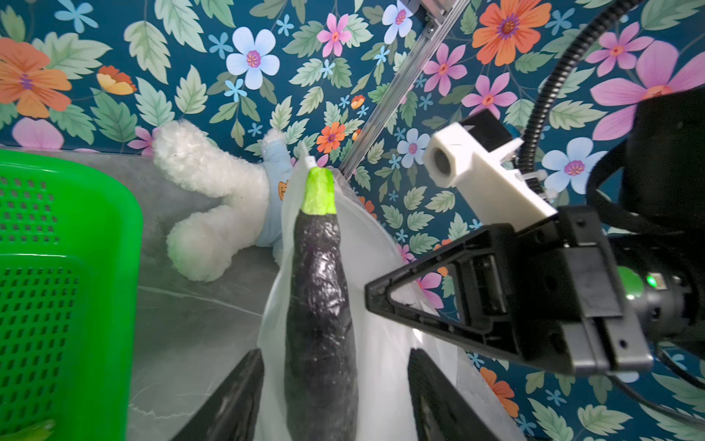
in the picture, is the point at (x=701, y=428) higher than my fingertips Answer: No.
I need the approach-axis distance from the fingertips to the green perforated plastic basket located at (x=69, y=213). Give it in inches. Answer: 6.0 in in the pointing direction.
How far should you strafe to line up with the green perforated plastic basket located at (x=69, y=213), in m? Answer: 0.260 m to the left.
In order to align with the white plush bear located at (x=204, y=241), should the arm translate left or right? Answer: left
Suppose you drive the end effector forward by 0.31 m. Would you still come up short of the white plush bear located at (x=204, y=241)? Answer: no
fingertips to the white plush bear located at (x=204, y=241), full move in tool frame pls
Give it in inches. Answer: Go 5.8 in to the left, 1.9 in down and 6.5 in forward.
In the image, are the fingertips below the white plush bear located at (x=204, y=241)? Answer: Yes.
